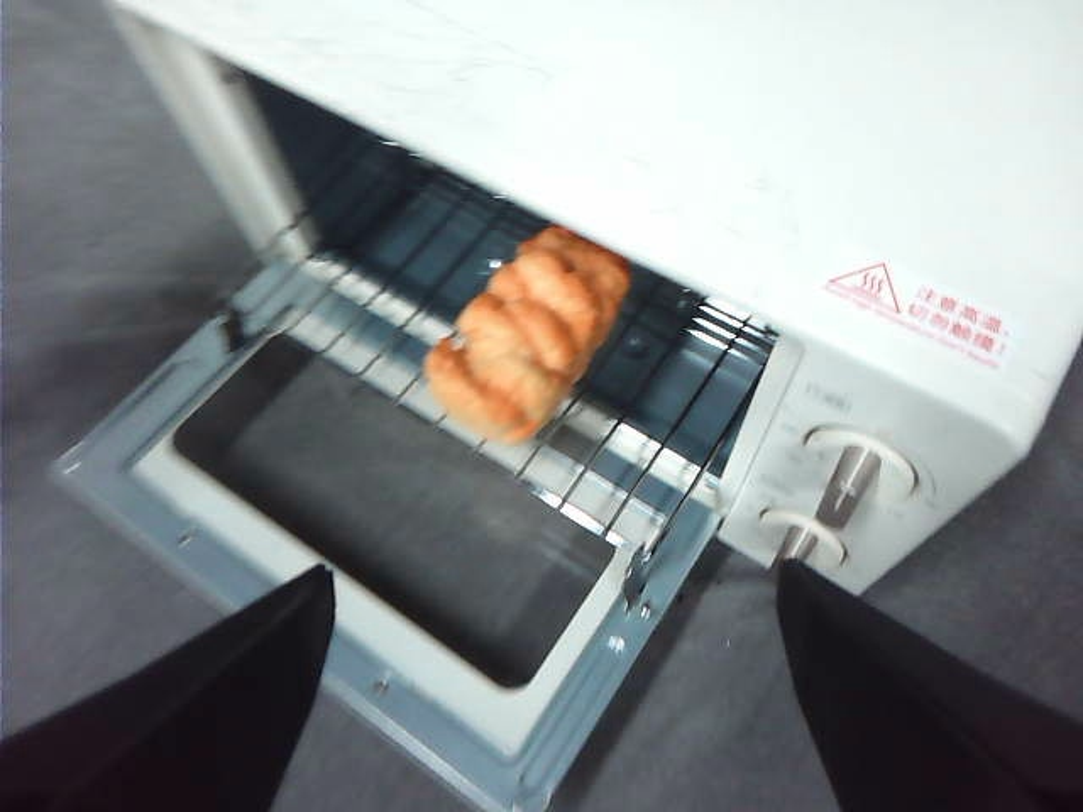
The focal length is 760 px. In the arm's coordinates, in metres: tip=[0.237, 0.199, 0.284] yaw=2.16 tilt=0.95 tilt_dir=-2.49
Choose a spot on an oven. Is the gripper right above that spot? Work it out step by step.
Oven: pixel (814, 379)
Going straight down, the gripper lands at: (601, 788)
Offset right in the image ≈ 0.071 m
Offset up in the image ≈ 0.088 m
Image right, in the arm's axes = (cos(yaw), sin(yaw)) = (cos(2.16), sin(2.16)) = (-0.556, 0.831)
Image up, in the arm's axes = (-sin(yaw), cos(yaw)) = (-0.831, -0.556)
Move = offset right × image right + offset up × image up = 0.071 × (-0.556, 0.831) + 0.088 × (-0.831, -0.556) = (-0.113, 0.010) m
Goal = tip + move = (0.237, 0.199) + (-0.113, 0.010) = (0.124, 0.209) m
Length of the move = √((-0.113)² + 0.010²) = 0.113 m
Lined up (within 0.02 m)? 0.113 ≥ 0.02, so no
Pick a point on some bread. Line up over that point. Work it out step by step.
Bread: pixel (532, 334)
Going straight down, the gripper lands at: (601, 788)
Offset right in the image ≈ -0.020 m
Offset up in the image ≈ 0.149 m
Image right, in the arm's axes = (cos(yaw), sin(yaw)) = (cos(2.16), sin(2.16)) = (-0.556, 0.831)
Image up, in the arm's axes = (-sin(yaw), cos(yaw)) = (-0.831, -0.556)
Move = offset right × image right + offset up × image up = -0.020 × (-0.556, 0.831) + 0.149 × (-0.831, -0.556) = (-0.113, -0.099) m
Goal = tip + move = (0.237, 0.199) + (-0.113, -0.099) = (0.124, 0.100) m
Length of the move = √((-0.113)² + (-0.099)²) = 0.150 m
Already lined up (within 0.02 m)? 0.150 ≥ 0.02, so no
